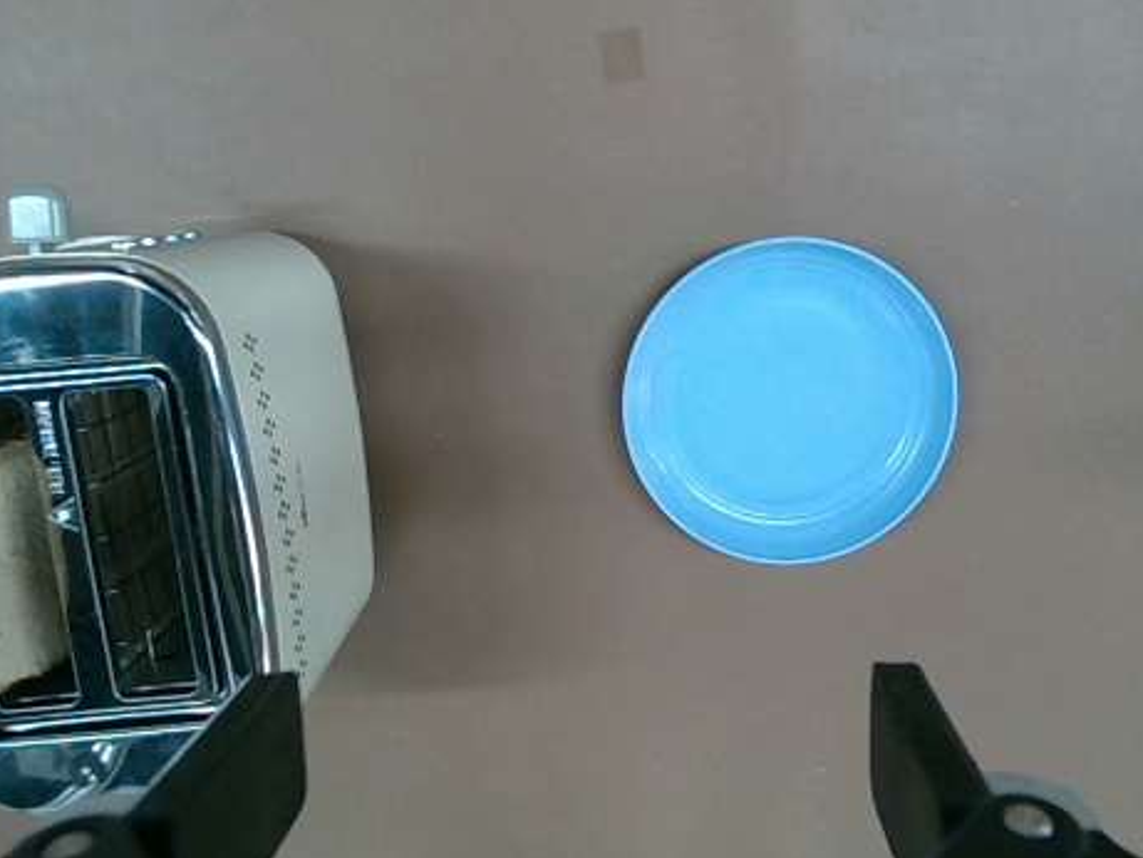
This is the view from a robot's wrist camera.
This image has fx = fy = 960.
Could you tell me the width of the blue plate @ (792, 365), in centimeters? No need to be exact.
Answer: The width of the blue plate @ (792, 365) is 20cm.
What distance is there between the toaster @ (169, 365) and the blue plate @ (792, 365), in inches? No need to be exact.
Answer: A straight line from the toaster @ (169, 365) to the blue plate @ (792, 365) would be 13in long.
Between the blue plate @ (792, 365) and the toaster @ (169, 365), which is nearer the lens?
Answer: In this photo, of the toaster @ (169, 365) and the blue plate @ (792, 365), the one closer to the camera is the toaster.
